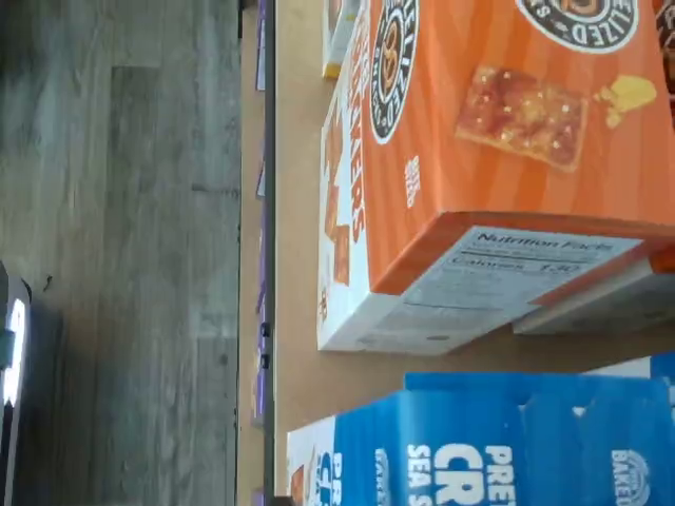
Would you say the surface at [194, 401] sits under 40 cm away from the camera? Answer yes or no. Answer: No
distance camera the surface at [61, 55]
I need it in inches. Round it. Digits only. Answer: 46
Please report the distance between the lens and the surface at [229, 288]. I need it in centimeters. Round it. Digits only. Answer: 109
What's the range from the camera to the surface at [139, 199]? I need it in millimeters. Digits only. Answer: 1107
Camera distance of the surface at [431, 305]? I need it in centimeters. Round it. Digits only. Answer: 25
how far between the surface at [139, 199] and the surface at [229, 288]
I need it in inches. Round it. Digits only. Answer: 9
